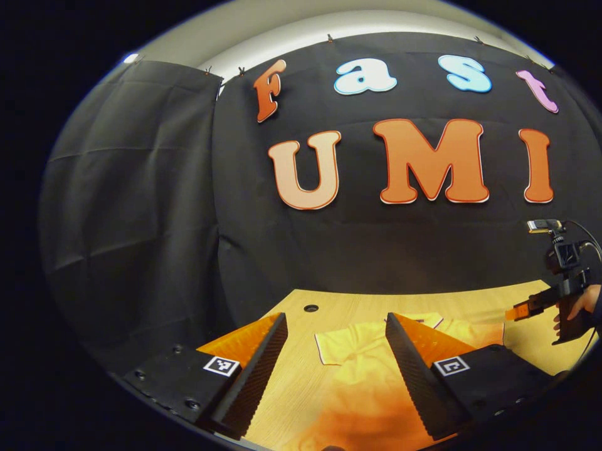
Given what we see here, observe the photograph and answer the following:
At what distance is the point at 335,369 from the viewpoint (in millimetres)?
352

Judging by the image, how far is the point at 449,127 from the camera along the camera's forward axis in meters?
0.42

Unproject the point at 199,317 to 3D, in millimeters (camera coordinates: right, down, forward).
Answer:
(-487, 466, 747)

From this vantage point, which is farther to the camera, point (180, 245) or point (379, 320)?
point (180, 245)

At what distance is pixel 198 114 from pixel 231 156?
36.4 centimetres

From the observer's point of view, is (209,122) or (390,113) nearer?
(390,113)

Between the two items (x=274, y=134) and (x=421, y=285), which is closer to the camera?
(x=421, y=285)

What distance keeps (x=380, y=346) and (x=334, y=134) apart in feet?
2.44

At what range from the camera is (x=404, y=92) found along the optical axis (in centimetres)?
46.1

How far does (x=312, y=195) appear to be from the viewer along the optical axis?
70.1cm

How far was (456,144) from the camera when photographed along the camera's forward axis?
0.43 metres

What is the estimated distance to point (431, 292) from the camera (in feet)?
1.98

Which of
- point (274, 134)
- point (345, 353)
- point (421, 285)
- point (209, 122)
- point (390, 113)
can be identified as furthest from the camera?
point (209, 122)

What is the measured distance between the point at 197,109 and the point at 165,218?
2.105 ft

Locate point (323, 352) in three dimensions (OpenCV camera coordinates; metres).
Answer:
(0.044, 0.380, 0.429)

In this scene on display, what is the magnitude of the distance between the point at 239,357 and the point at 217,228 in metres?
0.94

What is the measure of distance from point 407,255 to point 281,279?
52.8 centimetres

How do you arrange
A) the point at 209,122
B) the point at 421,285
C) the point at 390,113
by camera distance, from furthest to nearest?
the point at 209,122, the point at 421,285, the point at 390,113

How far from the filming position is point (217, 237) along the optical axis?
3.063ft

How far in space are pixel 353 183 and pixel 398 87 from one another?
0.44m

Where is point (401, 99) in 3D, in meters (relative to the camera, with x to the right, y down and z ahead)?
(0.302, -0.480, 0.474)

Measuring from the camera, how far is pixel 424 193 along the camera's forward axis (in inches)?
20.53

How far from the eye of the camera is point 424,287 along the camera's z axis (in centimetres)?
60.3
